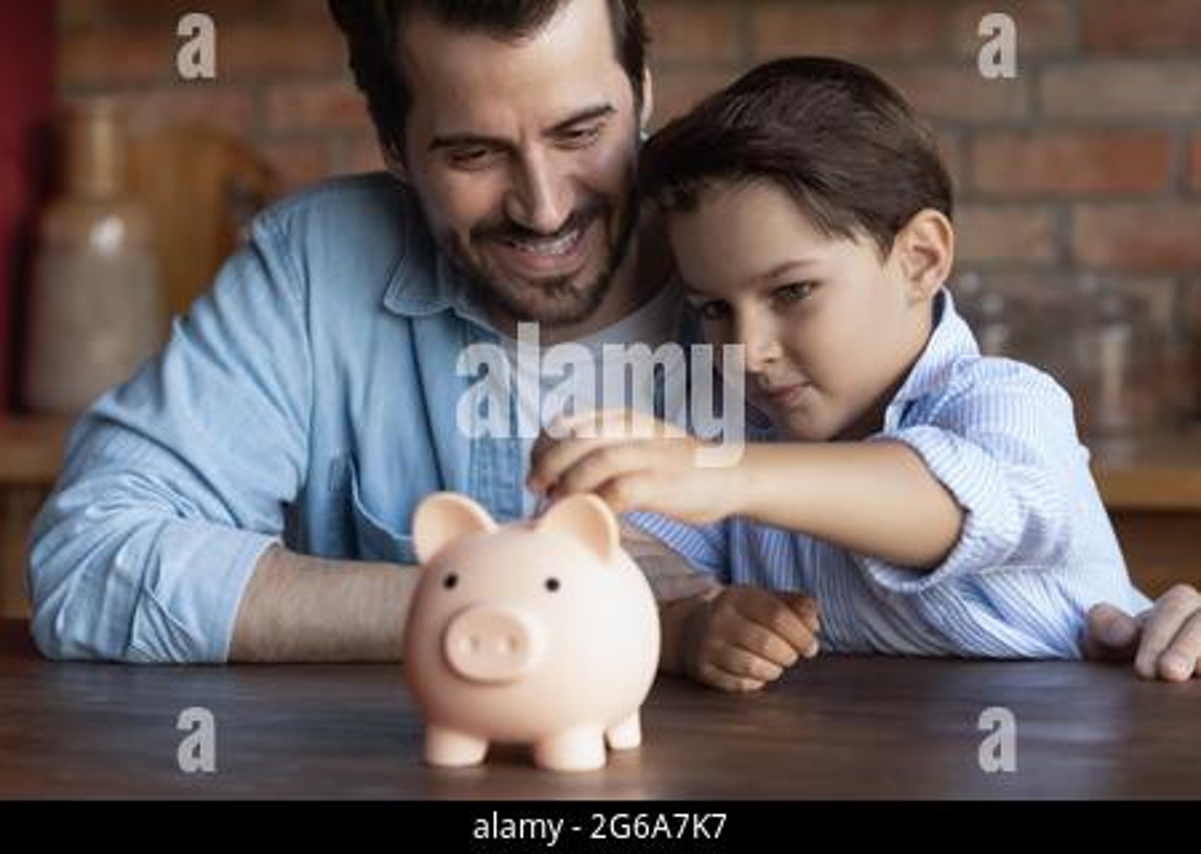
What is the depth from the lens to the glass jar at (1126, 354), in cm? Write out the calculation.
Edges: (1122, 279), (1109, 434)
True span across the view ≈ 20.2 cm
Apparent span = √((1122 - 1109)² + (434 - 279)²) = 156 px
Focal length ≈ 2210 px
Depth = focal length × true span / apparent span = 2210 × 20.2 / 156 = 286.2 cm
